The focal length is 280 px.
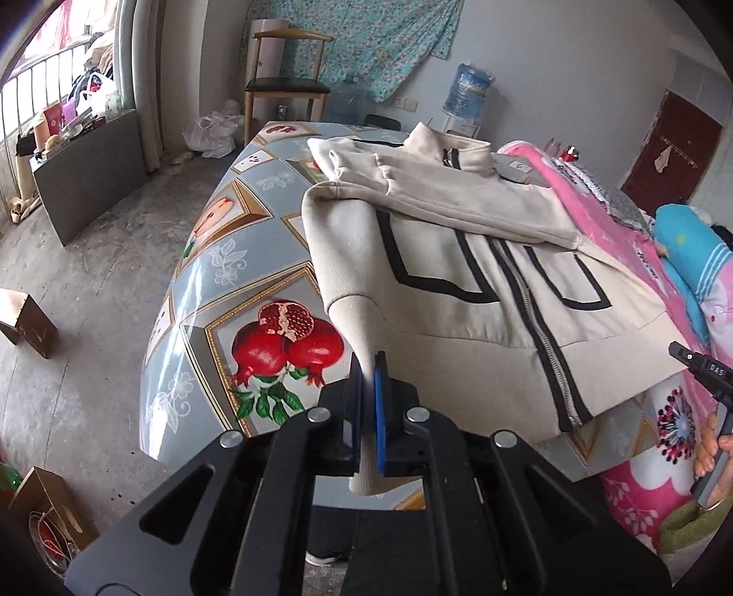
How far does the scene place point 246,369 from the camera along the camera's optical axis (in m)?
0.185

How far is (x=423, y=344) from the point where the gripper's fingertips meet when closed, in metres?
0.096

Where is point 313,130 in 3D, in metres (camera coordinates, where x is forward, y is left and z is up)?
(0.502, 0.113, 0.330)

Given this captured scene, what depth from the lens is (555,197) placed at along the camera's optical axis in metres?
0.505

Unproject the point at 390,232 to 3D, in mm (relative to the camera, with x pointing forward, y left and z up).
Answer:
(305, -24, 65)

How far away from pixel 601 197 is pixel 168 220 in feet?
5.255

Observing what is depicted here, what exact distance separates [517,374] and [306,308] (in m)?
0.192

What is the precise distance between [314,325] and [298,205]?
0.169 metres

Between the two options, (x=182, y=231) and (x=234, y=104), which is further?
(x=234, y=104)

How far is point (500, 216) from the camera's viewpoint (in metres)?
0.371

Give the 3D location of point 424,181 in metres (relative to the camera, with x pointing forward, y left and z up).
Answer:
(0.389, -0.083, 0.162)

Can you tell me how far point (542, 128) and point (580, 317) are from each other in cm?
231.9

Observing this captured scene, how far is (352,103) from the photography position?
1.524 m

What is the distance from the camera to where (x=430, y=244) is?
12.14 inches

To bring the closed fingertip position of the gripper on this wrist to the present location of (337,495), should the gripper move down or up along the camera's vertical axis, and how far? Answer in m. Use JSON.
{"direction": "down", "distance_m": 0.098}

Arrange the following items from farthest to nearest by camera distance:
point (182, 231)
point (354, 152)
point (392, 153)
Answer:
point (182, 231) → point (392, 153) → point (354, 152)

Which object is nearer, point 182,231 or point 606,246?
point 606,246

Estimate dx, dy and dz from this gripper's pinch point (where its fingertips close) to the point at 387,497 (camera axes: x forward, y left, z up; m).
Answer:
(0.021, -0.013, -0.103)

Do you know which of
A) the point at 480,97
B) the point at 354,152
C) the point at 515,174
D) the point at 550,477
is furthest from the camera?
the point at 480,97

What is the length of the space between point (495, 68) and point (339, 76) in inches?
44.49

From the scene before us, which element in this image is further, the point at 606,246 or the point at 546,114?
the point at 546,114

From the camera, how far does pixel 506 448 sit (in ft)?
0.206

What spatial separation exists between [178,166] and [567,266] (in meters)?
1.651

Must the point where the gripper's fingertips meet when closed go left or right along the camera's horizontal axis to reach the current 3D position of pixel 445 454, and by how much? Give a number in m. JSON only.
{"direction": "right", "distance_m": 0.021}

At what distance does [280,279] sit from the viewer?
0.242 meters

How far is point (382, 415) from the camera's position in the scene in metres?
0.084

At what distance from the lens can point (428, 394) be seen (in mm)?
185
